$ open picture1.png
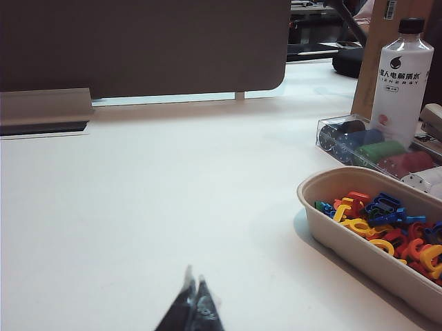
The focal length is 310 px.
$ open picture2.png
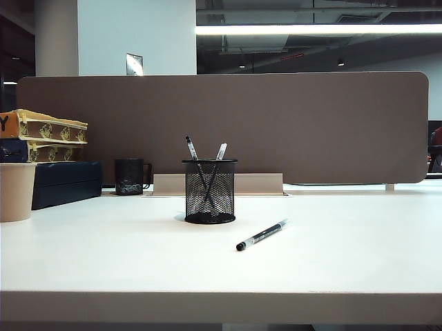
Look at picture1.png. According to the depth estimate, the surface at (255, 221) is 14 in from the camera.
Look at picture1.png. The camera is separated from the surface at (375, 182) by 14 in.
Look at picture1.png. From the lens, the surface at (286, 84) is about 34 in away.
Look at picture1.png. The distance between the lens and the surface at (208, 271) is 11 in.
